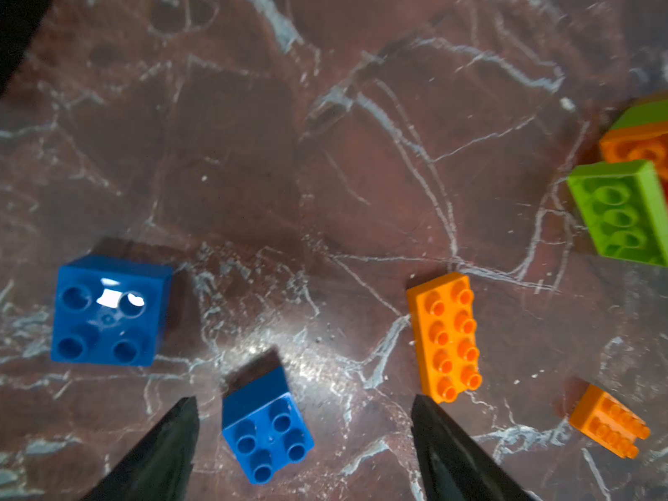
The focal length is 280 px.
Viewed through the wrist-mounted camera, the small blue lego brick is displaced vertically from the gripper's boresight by 3 centimeters down.
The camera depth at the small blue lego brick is 12 centimeters.
